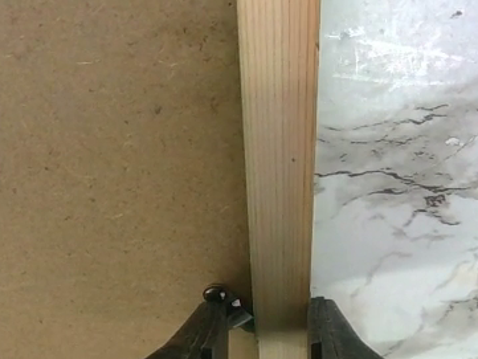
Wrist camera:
Q1. Is the target, the small clip located at (224,298), left or right of where the fingers are?
Options: right | left
A1. left

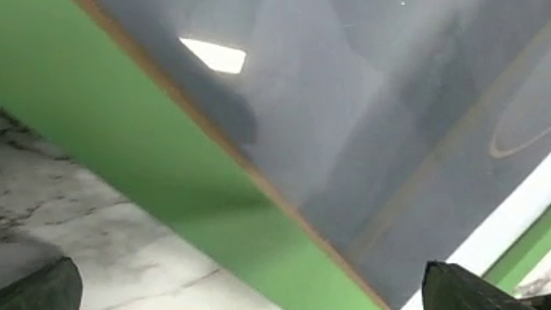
Q2. Is the target, the green rail located at (72,67), left or right of where the fingers are?
Options: left | right
A2. left

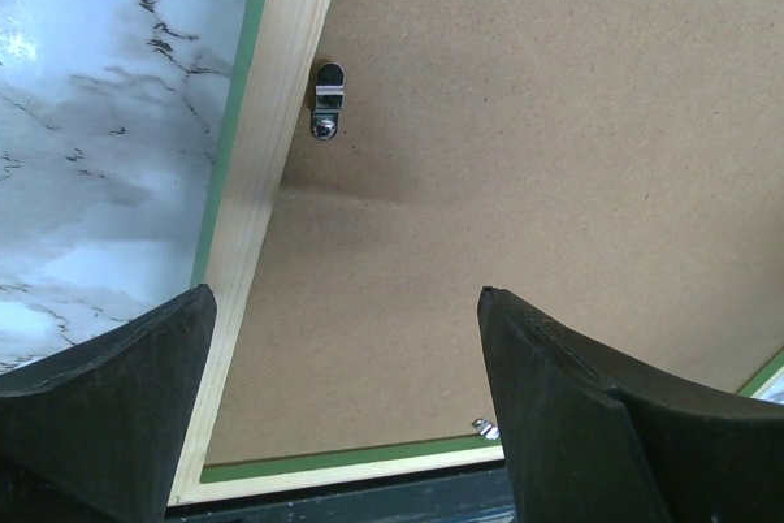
Q3. Is the target, the backing located at (537,115), left or right of where the fingers are?
Options: right | left
A3. right

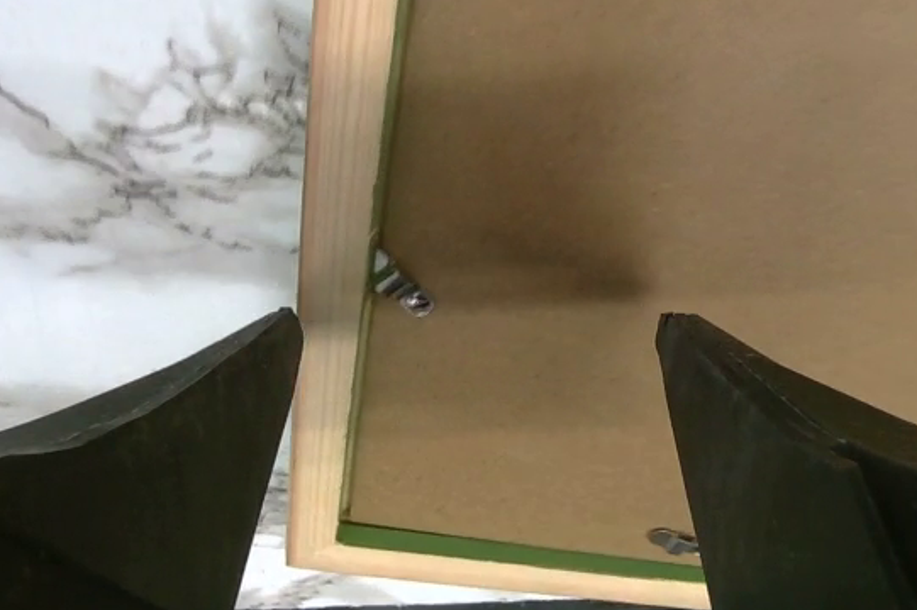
Q4. Is the target, the inner lip located at (394,88), left or right of where the fingers are?
Options: left | right
A4. left

